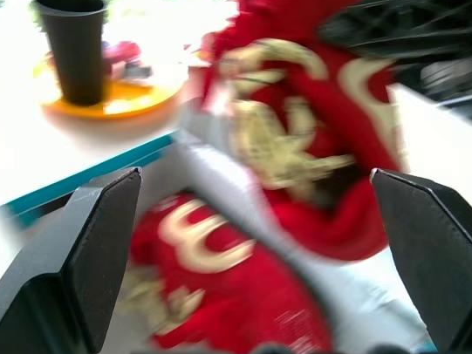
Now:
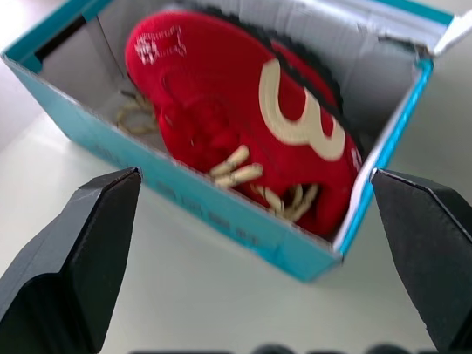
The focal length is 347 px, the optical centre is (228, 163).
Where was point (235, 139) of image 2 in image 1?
moved
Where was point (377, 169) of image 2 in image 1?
on the gripper
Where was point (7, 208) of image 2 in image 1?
hidden
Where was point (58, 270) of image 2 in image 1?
on the gripper
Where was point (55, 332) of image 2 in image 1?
on the gripper
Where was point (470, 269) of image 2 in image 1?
on the gripper
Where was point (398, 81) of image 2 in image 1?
out of view
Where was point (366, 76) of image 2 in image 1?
out of view
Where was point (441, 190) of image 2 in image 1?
on the gripper
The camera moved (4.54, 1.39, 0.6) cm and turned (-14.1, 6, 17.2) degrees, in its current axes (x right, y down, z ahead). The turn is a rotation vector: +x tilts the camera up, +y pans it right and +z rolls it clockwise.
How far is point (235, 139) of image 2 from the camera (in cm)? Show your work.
In image 1: it moved, so can't triangulate
Depth ≈ 18.8 cm
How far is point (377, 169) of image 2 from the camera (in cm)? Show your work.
In image 1: it moves with the camera, so can't triangulate
Depth ≈ 10.4 cm
